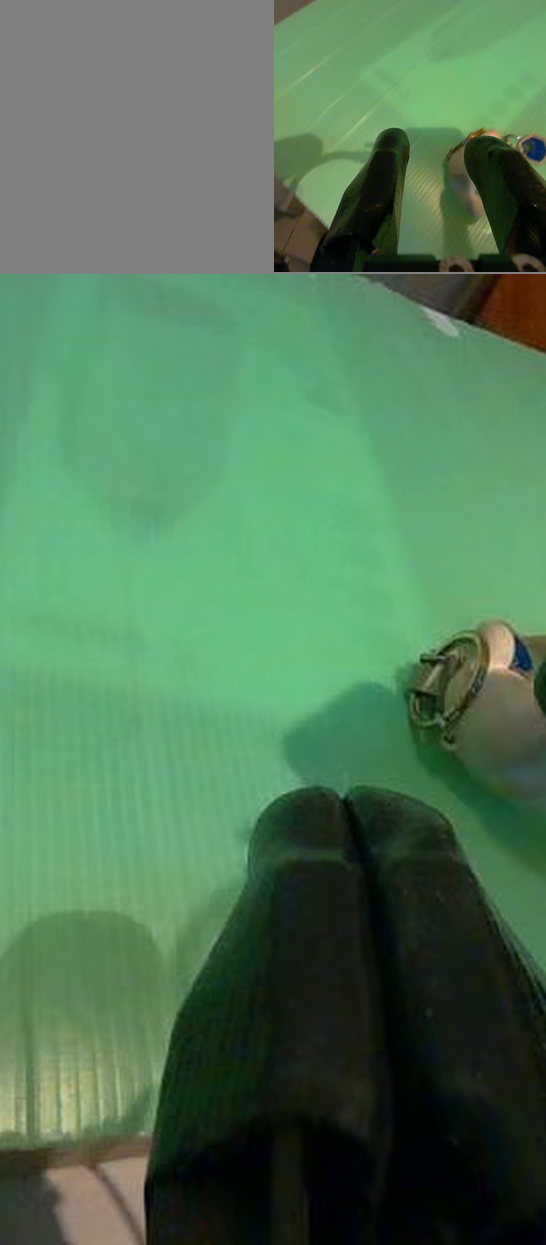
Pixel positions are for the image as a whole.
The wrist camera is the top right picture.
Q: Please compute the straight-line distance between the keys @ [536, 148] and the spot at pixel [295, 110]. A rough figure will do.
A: 20 centimeters
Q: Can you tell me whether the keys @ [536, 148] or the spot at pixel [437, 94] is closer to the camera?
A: the keys @ [536, 148]
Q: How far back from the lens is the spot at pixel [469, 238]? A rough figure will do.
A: 15 centimeters
